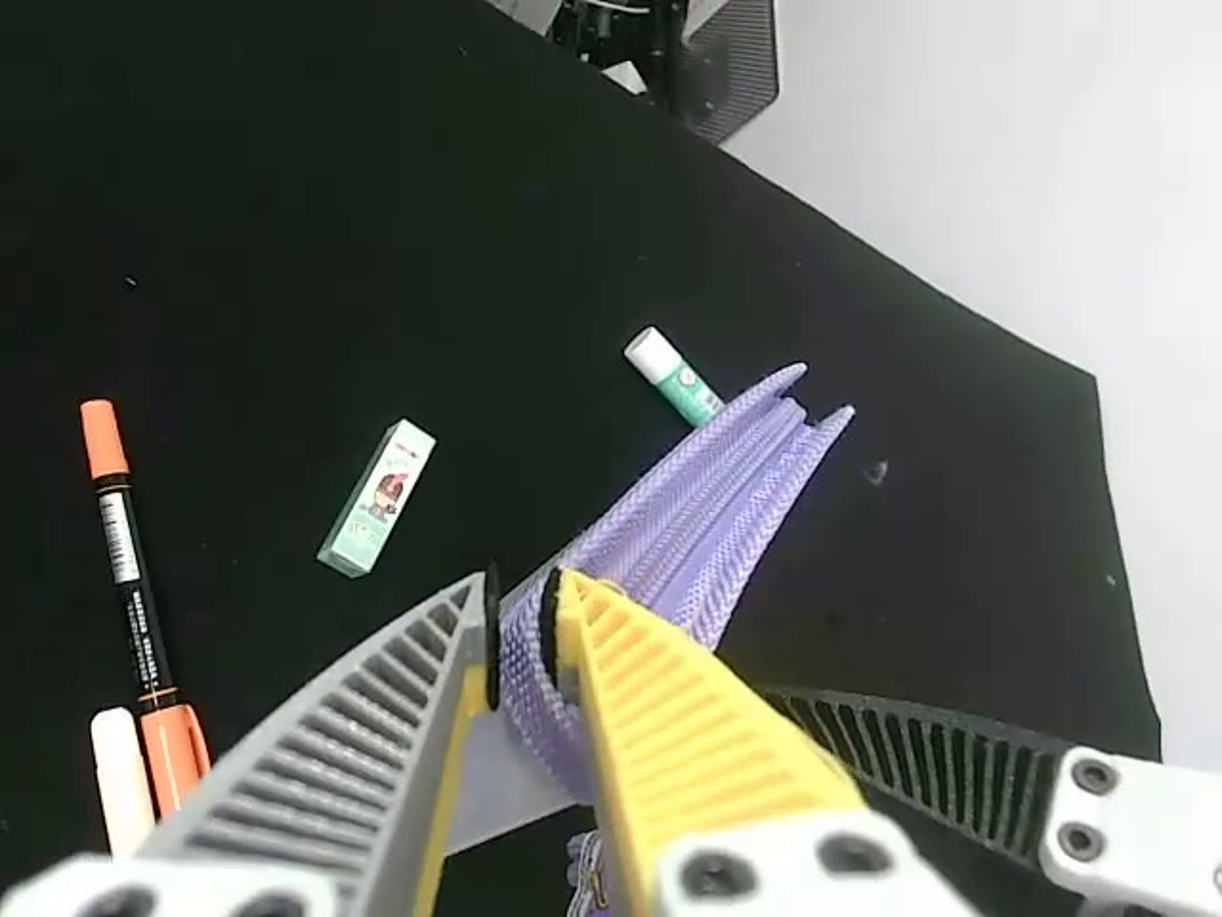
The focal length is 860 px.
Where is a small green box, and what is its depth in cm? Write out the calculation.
Location: (380, 497)
Opposite edges: (339, 572), (417, 428)
Apparent span = sqrt((417 - 339)^2 + (572 - 428)^2) = 164 px
Actual span ≈ 6.7 cm
Depth = focal length * actual span / apparent span = 860 * 6.7 / 164 = 35.1 cm
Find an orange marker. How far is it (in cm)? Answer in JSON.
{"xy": [132, 595], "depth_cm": 28.0}
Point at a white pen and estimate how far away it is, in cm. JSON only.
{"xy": [117, 765], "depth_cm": 26.0}
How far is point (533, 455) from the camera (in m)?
0.383
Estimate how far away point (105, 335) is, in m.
0.306
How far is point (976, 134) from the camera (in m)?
0.875
